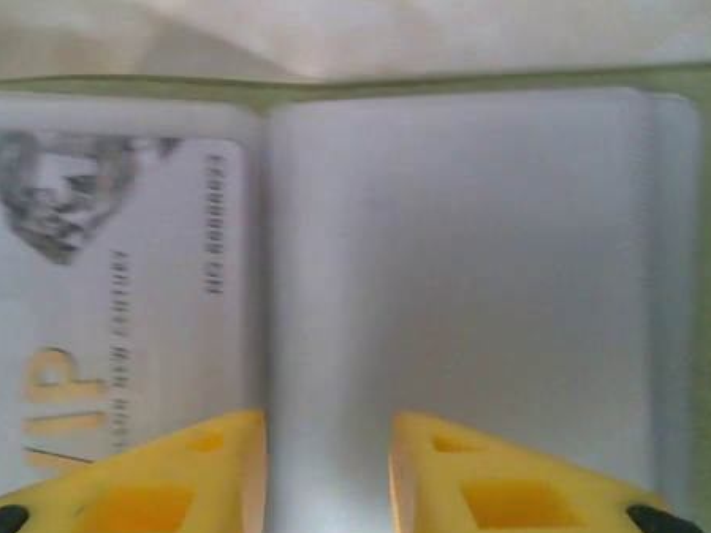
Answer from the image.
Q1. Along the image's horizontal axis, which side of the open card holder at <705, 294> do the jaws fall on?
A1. left

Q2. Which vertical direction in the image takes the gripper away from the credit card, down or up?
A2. down

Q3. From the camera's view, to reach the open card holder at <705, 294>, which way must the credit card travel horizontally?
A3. right

